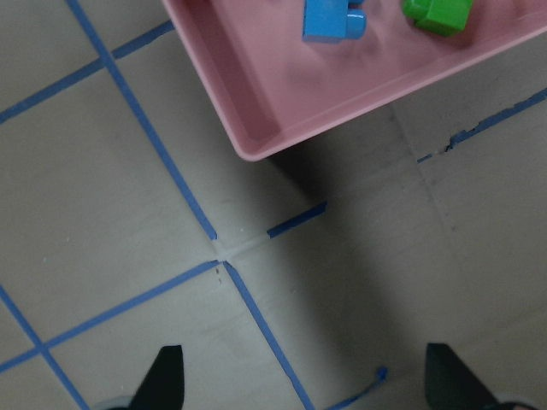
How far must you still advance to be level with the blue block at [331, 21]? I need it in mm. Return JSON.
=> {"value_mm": 229}
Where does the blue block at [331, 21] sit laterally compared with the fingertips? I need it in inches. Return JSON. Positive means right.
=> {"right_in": 1.4}
